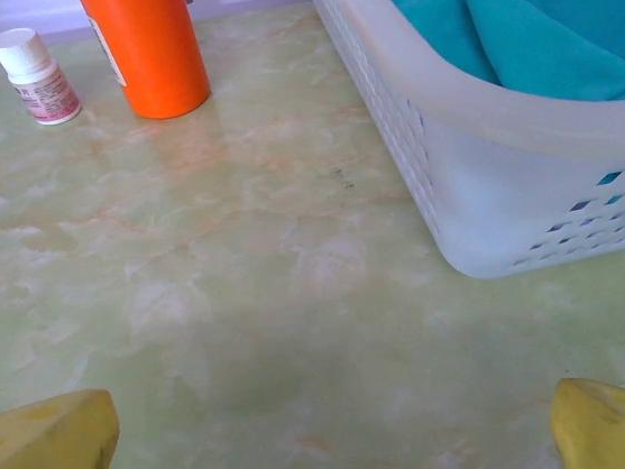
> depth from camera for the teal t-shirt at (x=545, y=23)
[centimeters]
Estimated at 18.3 cm.
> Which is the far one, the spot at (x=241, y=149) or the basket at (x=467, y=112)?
Looks like the spot at (x=241, y=149).
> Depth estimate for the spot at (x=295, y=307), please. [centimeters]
It's 17.9 cm away.
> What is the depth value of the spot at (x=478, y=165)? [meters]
That's 0.116 m.
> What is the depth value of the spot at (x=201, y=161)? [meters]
It's roughly 0.246 m from the lens.
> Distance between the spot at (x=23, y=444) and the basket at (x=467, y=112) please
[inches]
Around 3.7 in, point to point.
